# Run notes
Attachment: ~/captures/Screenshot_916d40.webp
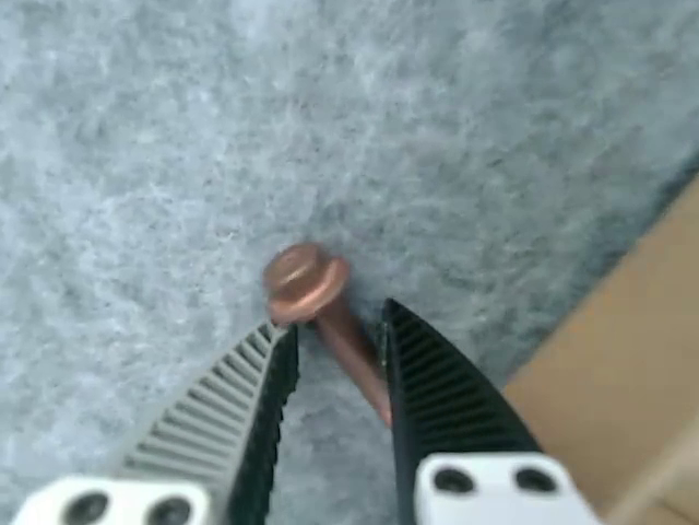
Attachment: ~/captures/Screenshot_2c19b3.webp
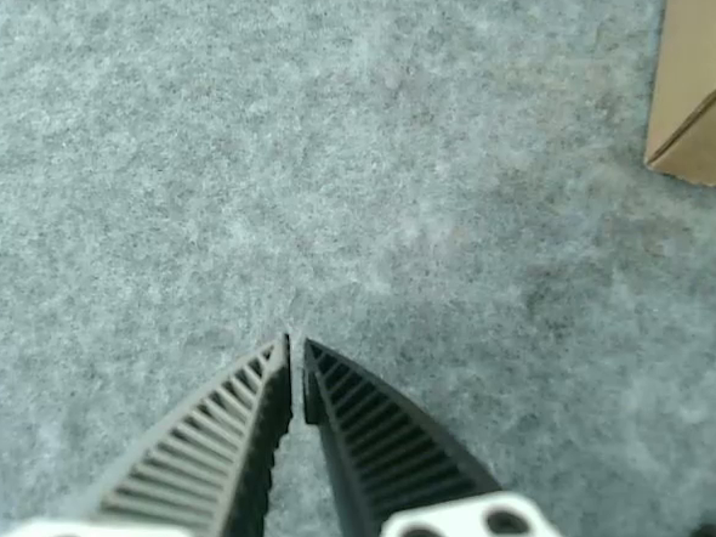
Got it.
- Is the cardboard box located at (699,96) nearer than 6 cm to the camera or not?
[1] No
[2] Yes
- 1
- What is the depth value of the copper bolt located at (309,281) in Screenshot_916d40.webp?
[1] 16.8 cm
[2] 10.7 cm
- 2
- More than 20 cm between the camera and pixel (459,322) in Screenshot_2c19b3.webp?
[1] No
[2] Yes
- 1
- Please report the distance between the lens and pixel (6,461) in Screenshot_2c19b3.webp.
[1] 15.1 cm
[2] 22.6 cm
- 1
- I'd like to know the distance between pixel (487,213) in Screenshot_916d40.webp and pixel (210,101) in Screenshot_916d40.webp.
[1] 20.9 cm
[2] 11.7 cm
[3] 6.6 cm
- 3
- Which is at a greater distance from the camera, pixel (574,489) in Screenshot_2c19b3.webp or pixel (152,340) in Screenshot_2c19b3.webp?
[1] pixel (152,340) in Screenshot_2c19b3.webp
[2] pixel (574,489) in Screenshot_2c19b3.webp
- 1
